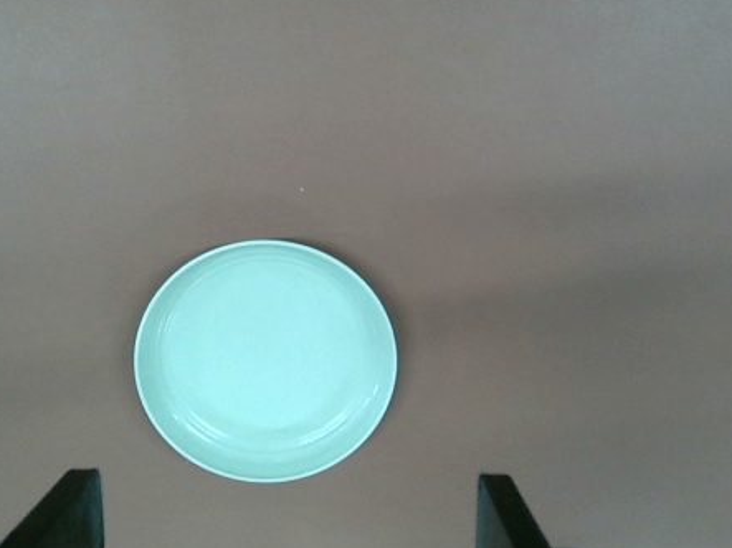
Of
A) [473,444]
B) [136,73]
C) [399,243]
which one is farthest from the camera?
[473,444]

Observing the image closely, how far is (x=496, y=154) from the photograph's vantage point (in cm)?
47.8

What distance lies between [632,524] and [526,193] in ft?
1.030

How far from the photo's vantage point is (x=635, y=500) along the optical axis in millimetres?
568

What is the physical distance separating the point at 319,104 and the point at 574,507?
404mm

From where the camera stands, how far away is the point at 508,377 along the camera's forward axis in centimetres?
52.8

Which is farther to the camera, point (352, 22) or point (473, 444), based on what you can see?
point (473, 444)

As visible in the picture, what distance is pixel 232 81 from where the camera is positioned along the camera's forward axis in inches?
17.65

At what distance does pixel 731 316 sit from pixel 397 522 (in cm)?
32.5

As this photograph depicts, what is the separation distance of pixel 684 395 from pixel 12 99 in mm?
573

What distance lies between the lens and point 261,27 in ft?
1.444

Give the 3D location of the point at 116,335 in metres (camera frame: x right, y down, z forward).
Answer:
(-0.195, 0.048, 0.493)

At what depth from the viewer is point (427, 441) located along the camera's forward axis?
21.22 inches

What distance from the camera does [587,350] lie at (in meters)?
0.527

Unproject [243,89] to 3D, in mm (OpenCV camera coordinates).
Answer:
(-88, -132, 450)

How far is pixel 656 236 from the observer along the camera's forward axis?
1.659 ft

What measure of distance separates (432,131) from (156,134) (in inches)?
7.91

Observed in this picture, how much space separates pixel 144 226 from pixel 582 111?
0.337 meters

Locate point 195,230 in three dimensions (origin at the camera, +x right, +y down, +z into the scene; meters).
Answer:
(-0.128, -0.033, 0.475)

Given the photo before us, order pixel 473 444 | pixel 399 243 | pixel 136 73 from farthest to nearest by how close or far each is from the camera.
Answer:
pixel 473 444 → pixel 399 243 → pixel 136 73

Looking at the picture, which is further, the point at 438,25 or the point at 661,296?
the point at 661,296

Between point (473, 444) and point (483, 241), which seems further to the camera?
point (473, 444)

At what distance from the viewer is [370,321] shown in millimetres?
491
